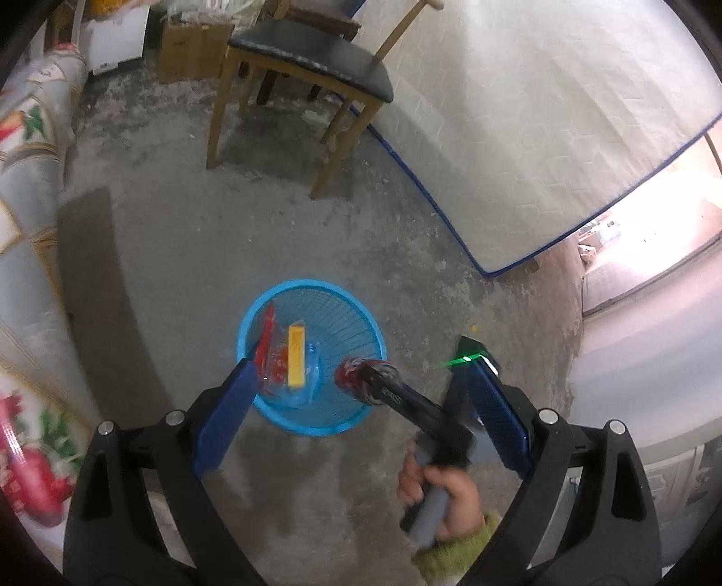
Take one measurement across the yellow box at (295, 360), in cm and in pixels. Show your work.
Actual span ~ 12.5 cm
Opposite edges: (295, 323), (296, 389)
Span in pixels = sqrt((296 - 295)**2 + (389 - 323)**2) = 66 px
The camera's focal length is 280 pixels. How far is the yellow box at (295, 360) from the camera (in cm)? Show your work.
Depth = focal length * actual span / span in pixels = 280 * 12.5 / 66 = 53.0 cm
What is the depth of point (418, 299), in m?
0.89
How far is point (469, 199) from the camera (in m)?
1.05
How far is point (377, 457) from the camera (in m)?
0.61
